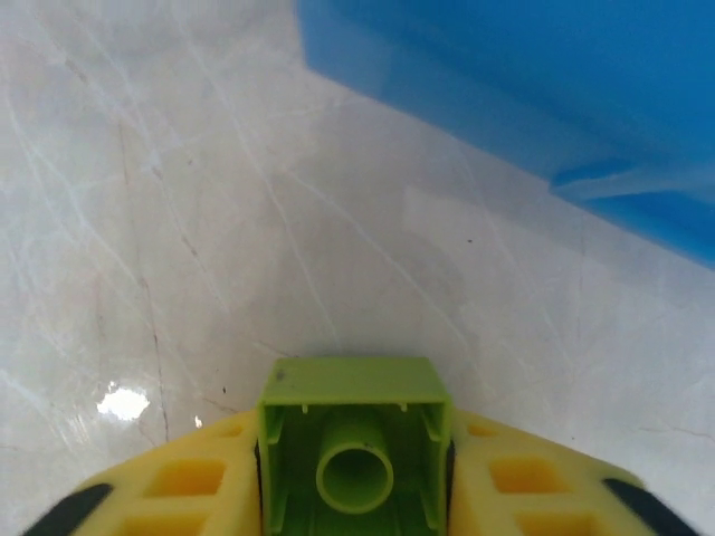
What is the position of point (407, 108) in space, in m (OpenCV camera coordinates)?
(0.011, -0.032, 0.086)

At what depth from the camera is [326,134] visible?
8.7cm

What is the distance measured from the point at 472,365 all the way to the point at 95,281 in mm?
81

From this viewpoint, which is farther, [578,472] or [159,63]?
[159,63]

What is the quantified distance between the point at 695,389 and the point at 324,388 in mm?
86

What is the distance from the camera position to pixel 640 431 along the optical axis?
0.325 feet

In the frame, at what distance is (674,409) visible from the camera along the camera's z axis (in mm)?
99

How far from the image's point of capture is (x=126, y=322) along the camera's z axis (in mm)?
90

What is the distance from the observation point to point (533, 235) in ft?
0.300

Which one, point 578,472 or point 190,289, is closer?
point 578,472

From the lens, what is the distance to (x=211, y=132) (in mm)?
86

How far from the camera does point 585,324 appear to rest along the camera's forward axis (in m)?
0.095

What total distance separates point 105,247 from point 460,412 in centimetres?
7.8

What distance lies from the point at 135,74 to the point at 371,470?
86mm

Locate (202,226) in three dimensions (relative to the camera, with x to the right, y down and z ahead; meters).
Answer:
(-0.030, -0.009, 0.088)

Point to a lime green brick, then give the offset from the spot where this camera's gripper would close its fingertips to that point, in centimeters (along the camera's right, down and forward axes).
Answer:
(354, 430), offset (0.0, -0.9, -2.1)

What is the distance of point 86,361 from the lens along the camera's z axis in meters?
0.091
